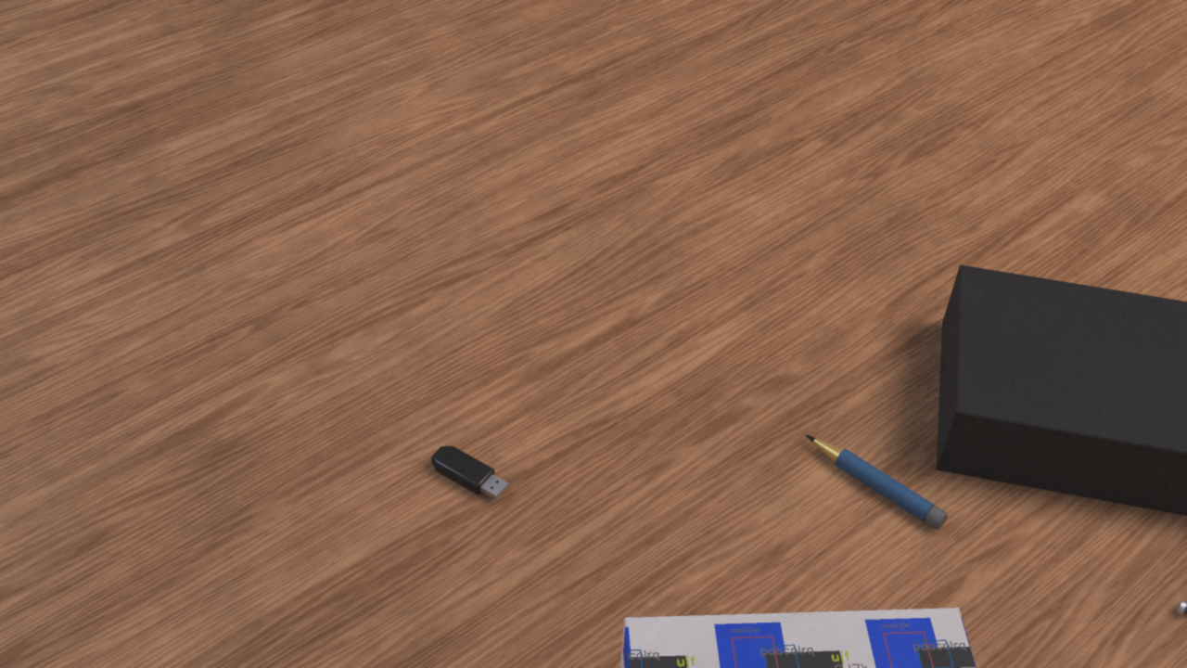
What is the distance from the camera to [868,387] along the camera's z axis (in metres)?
0.842

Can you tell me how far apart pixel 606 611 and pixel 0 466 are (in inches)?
14.75

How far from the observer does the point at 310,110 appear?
1037 mm

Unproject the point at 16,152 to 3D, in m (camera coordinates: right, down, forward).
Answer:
(-0.440, -0.138, 0.989)

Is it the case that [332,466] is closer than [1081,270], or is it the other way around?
[332,466]

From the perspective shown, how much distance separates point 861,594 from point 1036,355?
0.619ft

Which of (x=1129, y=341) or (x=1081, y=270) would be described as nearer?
(x=1129, y=341)

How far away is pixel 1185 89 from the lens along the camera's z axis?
1094 millimetres

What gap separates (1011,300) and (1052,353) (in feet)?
0.161

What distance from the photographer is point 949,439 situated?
773 mm

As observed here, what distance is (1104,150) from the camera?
1.030 meters

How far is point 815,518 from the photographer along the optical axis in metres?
0.766

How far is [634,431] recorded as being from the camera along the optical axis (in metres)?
0.809

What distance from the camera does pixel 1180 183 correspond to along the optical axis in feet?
3.292

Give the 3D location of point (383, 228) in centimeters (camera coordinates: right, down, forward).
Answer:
(-15.2, -7.6, 93.9)

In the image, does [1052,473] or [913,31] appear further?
[913,31]

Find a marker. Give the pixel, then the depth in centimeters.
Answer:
(883,484), 77.2 centimeters

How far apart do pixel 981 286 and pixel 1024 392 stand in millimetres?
92
